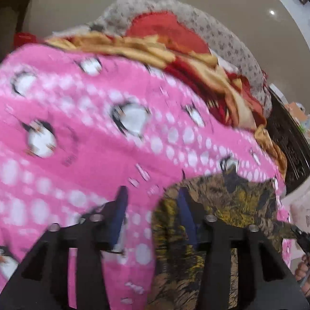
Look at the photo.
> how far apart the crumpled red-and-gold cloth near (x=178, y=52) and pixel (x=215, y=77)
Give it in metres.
About 0.144m
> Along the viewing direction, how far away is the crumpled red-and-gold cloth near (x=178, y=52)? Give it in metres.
About 0.347m
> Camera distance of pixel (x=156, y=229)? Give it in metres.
About 0.145m
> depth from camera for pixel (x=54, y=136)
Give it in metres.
About 0.128m
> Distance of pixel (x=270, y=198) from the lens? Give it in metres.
About 0.262m
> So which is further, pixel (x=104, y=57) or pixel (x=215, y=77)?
Pixel (x=215, y=77)
